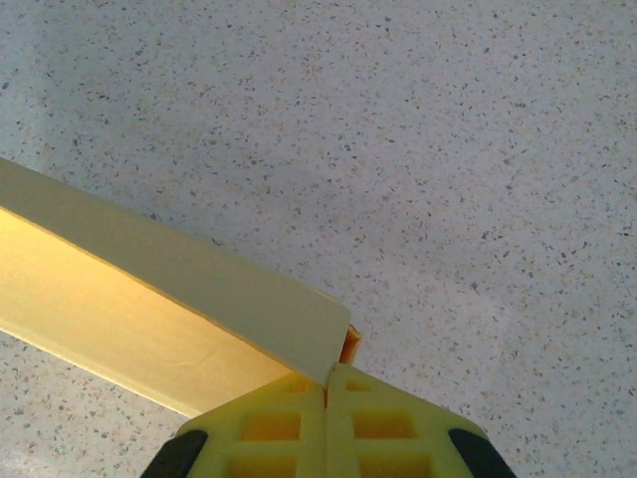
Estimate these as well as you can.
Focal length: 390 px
The surface at (243, 21) — depth (inches)? Format: JSON
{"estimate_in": 10.5}
Depth reading at the surface at (266, 438) (inches)? Format: JSON
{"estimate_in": 2.9}
how far away is the surface at (604, 460) from the camera in this shot
Answer in inches. Format: JSON
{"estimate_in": 7.9}
Depth to the surface at (258, 143), please. Answer in inches. Format: JSON
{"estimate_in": 9.5}
Where along the depth axis is the surface at (53, 41), counting from the camera (inches)? Format: JSON
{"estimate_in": 10.2}
